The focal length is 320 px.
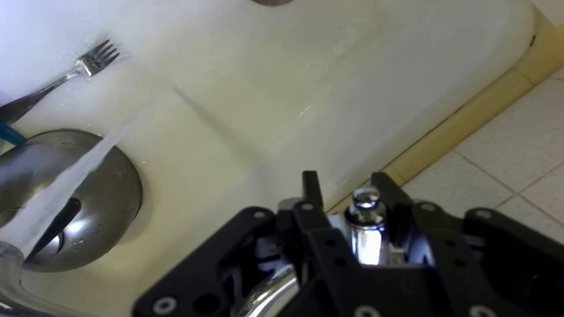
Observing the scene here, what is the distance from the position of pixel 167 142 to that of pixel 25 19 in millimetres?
229

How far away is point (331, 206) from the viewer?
0.390m

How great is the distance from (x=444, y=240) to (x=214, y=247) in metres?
0.070

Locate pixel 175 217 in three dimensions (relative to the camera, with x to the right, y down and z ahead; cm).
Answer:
(-18.5, 9.8, 54.8)

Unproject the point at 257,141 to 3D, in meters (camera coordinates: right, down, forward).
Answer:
(-0.043, -0.029, 0.502)

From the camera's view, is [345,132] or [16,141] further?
[16,141]

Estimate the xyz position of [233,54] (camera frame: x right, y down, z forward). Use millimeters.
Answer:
(-71, -146, 451)

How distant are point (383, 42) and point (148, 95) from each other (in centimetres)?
34.1

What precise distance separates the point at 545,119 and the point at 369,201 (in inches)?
9.65

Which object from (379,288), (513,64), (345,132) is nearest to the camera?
(379,288)

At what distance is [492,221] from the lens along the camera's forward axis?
4.56 inches

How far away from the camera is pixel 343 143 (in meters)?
0.416

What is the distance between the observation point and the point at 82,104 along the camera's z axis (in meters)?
0.463

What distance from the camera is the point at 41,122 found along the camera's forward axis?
469 mm

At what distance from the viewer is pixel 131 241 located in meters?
0.562

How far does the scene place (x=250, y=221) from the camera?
0.115 m

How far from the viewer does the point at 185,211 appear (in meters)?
0.544

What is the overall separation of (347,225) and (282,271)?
10.7 cm

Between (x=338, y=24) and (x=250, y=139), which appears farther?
(x=250, y=139)

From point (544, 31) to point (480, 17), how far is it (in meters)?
0.058

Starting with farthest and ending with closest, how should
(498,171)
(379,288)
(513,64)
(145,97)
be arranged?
(145,97)
(513,64)
(498,171)
(379,288)

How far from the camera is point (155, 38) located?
0.434m
